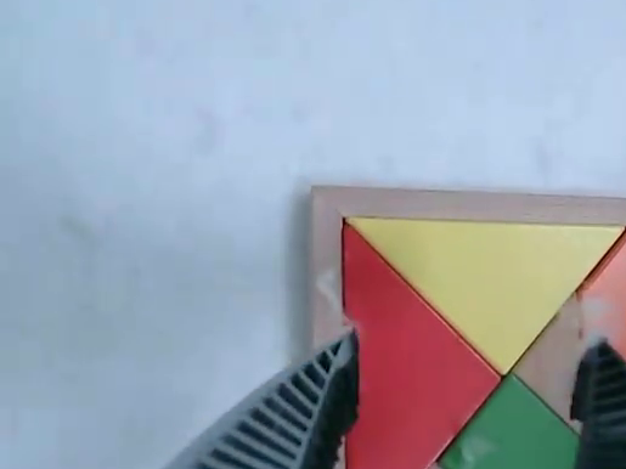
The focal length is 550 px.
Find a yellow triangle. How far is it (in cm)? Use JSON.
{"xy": [498, 280], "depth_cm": 16.8}
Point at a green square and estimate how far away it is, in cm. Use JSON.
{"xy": [512, 458], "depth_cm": 16.1}
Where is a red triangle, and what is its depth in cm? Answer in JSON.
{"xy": [426, 380], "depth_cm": 15.9}
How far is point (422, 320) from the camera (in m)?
0.161
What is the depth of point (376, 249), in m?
0.162
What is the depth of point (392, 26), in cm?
18.6
